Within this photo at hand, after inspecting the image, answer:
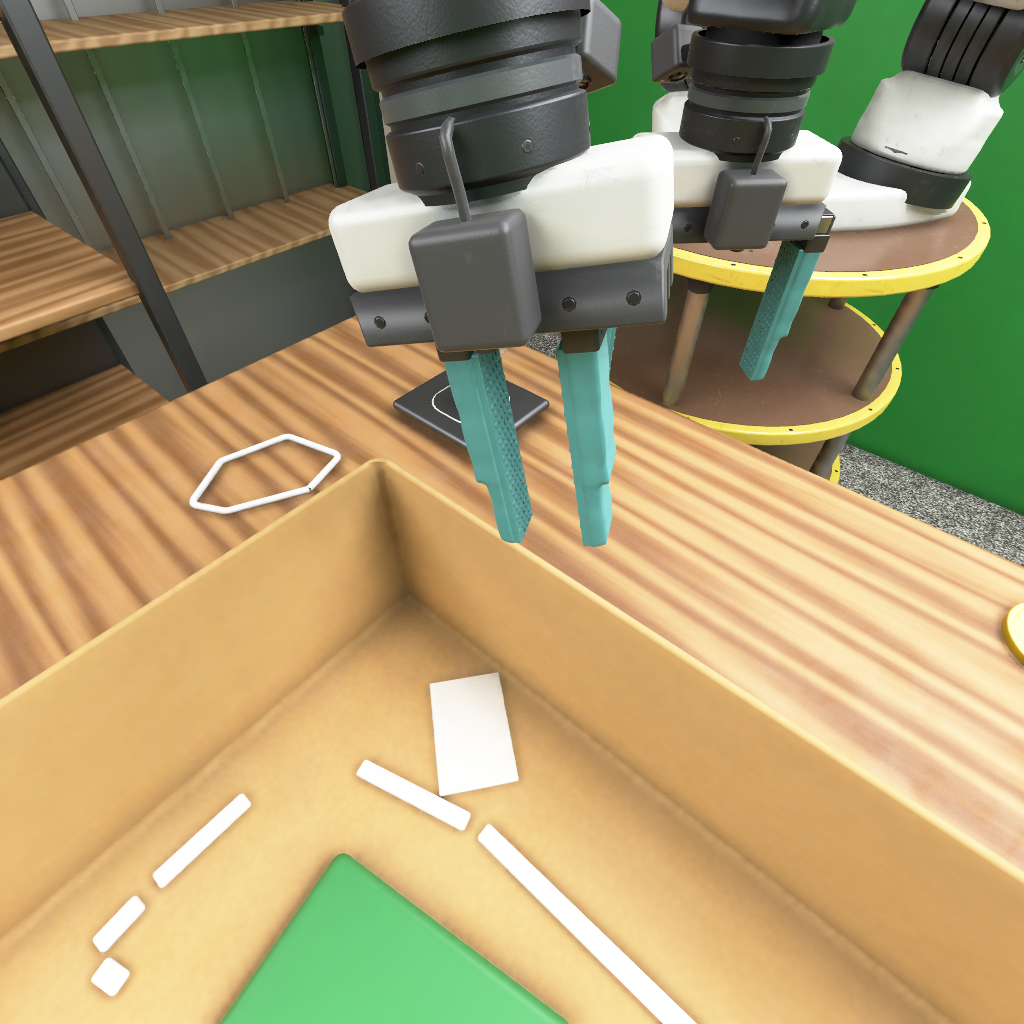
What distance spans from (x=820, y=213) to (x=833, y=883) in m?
0.394

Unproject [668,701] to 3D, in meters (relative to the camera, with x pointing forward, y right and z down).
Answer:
(0.330, 0.094, 0.113)

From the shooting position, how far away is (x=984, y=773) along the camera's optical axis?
1.407ft

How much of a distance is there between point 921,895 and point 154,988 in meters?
0.437

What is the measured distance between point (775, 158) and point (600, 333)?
198mm

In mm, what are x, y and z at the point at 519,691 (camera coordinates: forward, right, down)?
(465, 6, 152)

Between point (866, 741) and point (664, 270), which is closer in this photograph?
point (664, 270)

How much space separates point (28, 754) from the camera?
0.300m

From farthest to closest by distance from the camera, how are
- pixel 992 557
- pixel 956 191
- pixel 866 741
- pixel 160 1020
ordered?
pixel 956 191 > pixel 992 557 > pixel 866 741 > pixel 160 1020

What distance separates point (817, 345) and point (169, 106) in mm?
1673

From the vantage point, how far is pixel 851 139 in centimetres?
73.6

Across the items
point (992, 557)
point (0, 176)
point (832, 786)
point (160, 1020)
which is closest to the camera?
point (832, 786)

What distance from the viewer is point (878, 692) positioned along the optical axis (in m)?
0.473

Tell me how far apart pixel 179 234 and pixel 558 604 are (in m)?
1.735

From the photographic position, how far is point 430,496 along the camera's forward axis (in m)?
0.383

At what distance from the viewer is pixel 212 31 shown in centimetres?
115.8

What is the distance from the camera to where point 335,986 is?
12.75 inches

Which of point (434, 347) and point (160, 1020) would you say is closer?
point (160, 1020)

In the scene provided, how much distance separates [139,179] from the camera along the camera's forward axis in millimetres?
1449

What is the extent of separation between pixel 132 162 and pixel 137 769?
5.483ft

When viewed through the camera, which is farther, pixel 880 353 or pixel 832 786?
pixel 880 353

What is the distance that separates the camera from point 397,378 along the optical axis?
0.793m

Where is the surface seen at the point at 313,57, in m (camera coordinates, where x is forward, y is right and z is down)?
(1.569, -0.565, -1.294)
